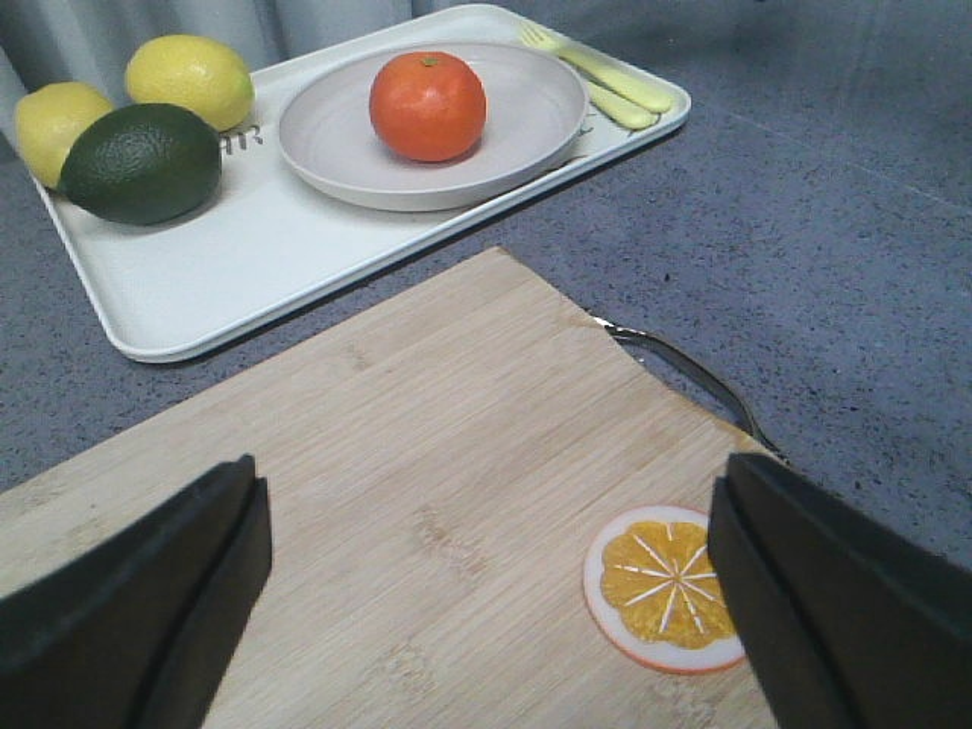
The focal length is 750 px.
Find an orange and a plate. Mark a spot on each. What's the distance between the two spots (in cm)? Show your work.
Orange: at (427, 102), depth ~ 42.9 cm
Plate: at (331, 148), depth ~ 49.1 cm
Difference across the image ~ 6.8 cm
Depth difference = 49.1 - 42.9 = 6.2 cm
Straight-line distance = sqrt(difference across the image**2 + depth difference**2) = sqrt(6.8**2 + 6.2**2) = 9.2 cm
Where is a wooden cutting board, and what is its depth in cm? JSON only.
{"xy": [447, 444], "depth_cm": 29.4}
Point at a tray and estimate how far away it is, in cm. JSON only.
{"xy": [176, 289], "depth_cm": 39.3}
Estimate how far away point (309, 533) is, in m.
0.270
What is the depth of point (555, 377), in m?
0.316
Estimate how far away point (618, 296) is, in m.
0.371
